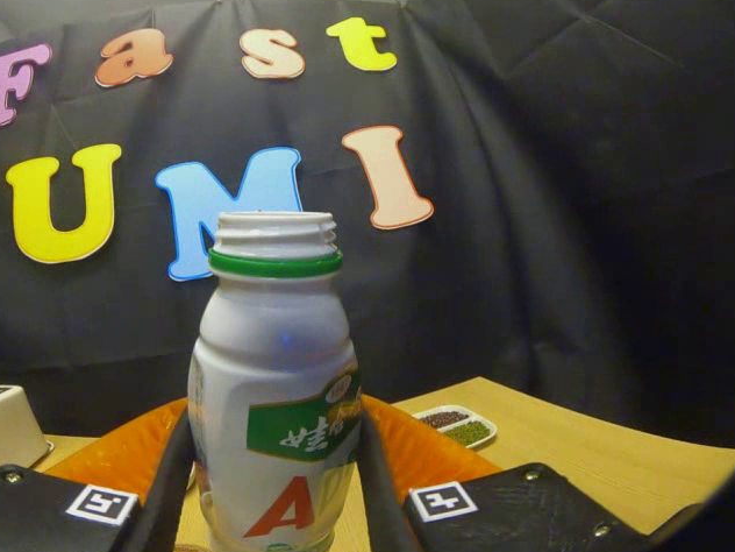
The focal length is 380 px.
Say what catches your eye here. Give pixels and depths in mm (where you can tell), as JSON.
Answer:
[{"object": "tabletop", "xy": [571, 450]}, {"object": "orange tray", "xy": [118, 455], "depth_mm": 83}, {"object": "uncapped bottle", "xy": [275, 397], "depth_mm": 96}]

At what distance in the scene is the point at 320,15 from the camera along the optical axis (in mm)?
955

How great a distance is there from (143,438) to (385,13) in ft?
4.688

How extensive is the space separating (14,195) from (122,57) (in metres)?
0.554

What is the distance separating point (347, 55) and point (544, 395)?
1.194 meters

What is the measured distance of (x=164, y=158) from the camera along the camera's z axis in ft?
2.477

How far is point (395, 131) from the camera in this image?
93.0 cm

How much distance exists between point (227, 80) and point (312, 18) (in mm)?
428

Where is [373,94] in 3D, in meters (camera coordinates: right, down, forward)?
(0.041, -0.563, 0.943)

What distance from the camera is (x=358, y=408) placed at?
0.395 feet

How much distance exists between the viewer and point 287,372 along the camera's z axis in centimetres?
9.6

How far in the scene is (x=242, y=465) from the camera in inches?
3.90

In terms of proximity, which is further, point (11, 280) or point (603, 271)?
point (603, 271)

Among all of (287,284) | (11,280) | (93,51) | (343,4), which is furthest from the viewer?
(343,4)

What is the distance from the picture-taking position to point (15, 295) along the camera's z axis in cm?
59.3

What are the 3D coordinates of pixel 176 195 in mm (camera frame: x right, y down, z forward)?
(-419, -206, 752)

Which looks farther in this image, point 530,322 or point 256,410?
point 530,322

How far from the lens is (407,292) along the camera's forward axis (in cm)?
88.2
